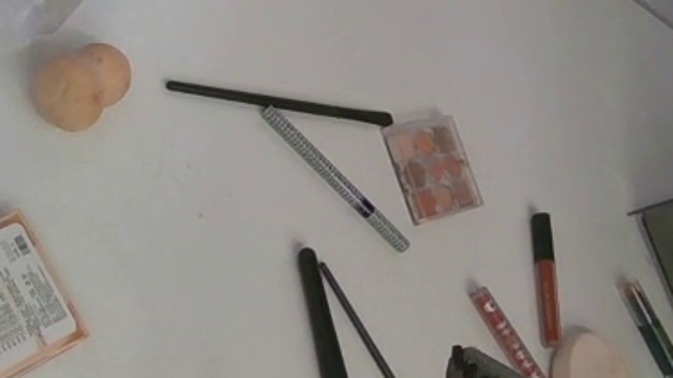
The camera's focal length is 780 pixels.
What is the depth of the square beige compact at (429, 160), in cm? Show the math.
Real span ≈ 7.0 cm
Edges: (416, 121), (448, 215)
Span in pixels = sqrt((448 - 416)^2 + (215 - 121)^2) = 99 px
Depth = focal length * real span / span in pixels = 780 * 7.0 / 99 = 55.2 cm
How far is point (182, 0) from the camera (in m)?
0.464
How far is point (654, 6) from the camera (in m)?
0.831
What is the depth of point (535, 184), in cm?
60.8
